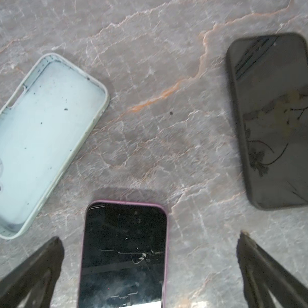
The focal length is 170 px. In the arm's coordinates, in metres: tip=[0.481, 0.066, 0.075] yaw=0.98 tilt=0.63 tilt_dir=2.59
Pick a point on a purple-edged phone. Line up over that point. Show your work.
Purple-edged phone: pixel (122, 256)
Where the gripper would land: (149, 222)
Offset right in the image ≈ -0.023 m
Offset up in the image ≈ -0.027 m
Image right, in the arm's axes = (cos(yaw), sin(yaw)) = (cos(0.98), sin(0.98)) = (0.557, 0.830)
Image up, in the arm's axes = (-sin(yaw), cos(yaw)) = (-0.830, 0.557)
Move = offset right × image right + offset up × image up = -0.023 × (0.557, 0.830) + (-0.027) × (-0.830, 0.557) = (0.010, -0.034) m
Target = tip + move = (0.481, 0.066) + (0.010, -0.034) = (0.491, 0.032) m
Length of the move = √(0.010² + (-0.034)²) = 0.035 m
Lined up before moving (within 0.02 m)? 0.035 ≥ 0.02, so no
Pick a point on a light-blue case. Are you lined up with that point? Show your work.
Light-blue case: pixel (30, 144)
Where the gripper would land: (149, 222)
Offset right in the image ≈ -0.110 m
Offset up in the image ≈ 0.063 m
Image right, in the arm's axes = (cos(yaw), sin(yaw)) = (cos(0.98), sin(0.98)) = (0.557, 0.830)
Image up, in the arm's axes = (-sin(yaw), cos(yaw)) = (-0.830, 0.557)
Move = offset right × image right + offset up × image up = -0.110 × (0.557, 0.830) + 0.063 × (-0.830, 0.557) = (-0.114, -0.056) m
Target = tip + move = (0.481, 0.066) + (-0.114, -0.056) = (0.367, 0.010) m
Length of the move = √((-0.114)² + (-0.056)²) = 0.127 m
Lined up (within 0.02 m)? 0.127 ≥ 0.02, so no
